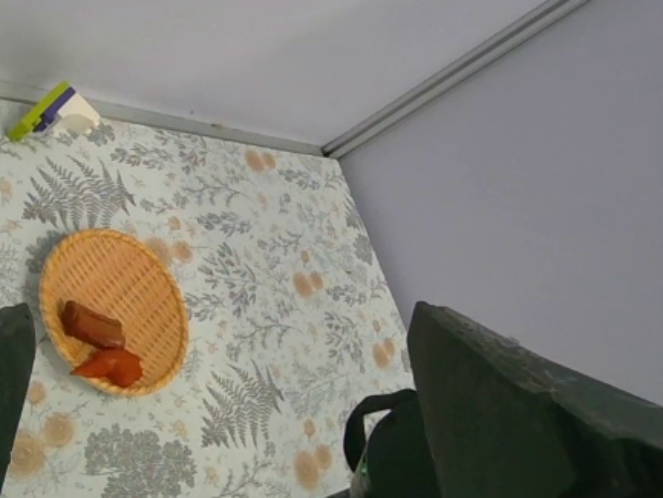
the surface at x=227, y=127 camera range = 99cm.
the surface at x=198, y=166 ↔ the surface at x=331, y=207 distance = 30cm.
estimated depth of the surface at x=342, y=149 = 121cm.
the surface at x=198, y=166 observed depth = 88cm.
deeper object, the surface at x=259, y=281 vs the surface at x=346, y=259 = The surface at x=346, y=259.
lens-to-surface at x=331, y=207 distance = 112cm.
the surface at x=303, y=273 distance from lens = 97cm.
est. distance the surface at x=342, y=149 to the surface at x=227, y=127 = 29cm.
